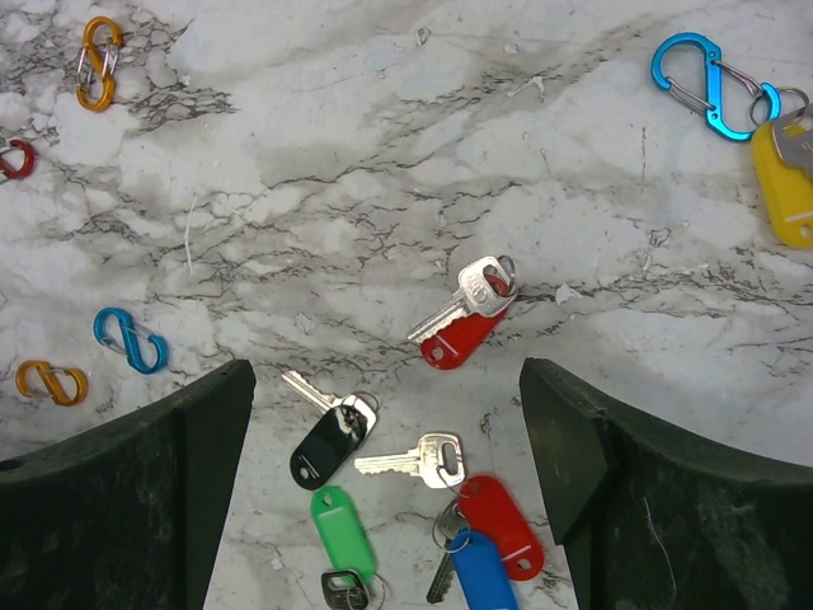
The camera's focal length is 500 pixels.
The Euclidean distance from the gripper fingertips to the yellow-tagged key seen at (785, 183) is 16.0 cm.
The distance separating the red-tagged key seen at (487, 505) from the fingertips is 10.4 cm.
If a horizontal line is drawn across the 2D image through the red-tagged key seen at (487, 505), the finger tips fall above it.
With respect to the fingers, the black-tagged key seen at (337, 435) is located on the left.
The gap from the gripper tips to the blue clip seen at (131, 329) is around 18.8 cm.
